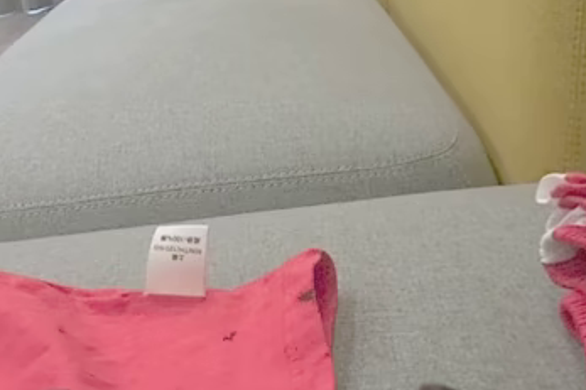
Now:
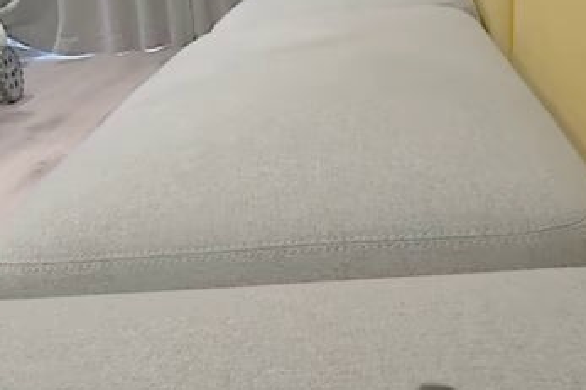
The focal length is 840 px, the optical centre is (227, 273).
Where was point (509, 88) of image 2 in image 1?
[379, 29]
